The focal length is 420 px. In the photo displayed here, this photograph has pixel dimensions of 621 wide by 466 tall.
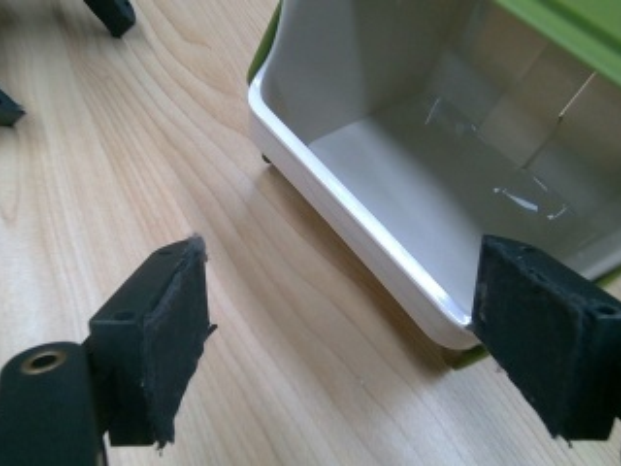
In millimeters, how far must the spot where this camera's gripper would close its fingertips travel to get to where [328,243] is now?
105

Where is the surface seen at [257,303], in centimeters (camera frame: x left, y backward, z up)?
(2.4, -19.4, -3.3)

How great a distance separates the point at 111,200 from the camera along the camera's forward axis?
20.9 cm

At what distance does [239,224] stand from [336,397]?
9.5 cm

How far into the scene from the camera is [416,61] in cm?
25.8

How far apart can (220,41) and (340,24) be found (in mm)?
126

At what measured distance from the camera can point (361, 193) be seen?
0.235 m

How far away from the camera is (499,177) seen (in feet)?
0.854

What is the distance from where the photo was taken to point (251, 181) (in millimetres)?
230

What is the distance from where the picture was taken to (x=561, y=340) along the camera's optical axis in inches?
2.80

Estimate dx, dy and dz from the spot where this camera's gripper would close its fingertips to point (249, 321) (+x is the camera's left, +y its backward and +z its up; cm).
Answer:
(3.5, -7.6, -3.3)

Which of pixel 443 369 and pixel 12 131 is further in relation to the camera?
pixel 12 131

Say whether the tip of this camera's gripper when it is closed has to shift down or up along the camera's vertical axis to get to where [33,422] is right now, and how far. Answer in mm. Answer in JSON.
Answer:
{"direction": "down", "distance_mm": 17}

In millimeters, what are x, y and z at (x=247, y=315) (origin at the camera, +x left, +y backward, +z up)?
(28, -190, -37)

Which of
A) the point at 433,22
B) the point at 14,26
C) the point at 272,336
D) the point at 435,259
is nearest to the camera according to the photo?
the point at 272,336

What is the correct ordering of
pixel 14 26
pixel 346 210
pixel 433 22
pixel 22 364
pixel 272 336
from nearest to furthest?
pixel 22 364 < pixel 346 210 < pixel 272 336 < pixel 433 22 < pixel 14 26

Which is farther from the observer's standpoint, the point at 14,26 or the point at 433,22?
the point at 14,26

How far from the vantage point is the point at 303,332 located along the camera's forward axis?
190 mm

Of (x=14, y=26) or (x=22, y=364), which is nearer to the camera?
(x=22, y=364)

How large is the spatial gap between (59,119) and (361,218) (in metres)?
0.184

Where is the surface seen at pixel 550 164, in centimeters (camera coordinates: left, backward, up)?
(-14.4, -25.4, 4.1)

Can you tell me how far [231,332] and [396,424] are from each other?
0.080m

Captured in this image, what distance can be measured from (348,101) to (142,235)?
13.5 centimetres

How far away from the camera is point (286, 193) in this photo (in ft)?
0.753

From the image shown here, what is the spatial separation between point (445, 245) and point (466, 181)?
5.1 centimetres

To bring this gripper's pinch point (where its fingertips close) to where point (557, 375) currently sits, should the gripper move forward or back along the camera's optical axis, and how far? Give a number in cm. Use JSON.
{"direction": "back", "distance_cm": 4.1}

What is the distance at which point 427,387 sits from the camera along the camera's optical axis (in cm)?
18.7
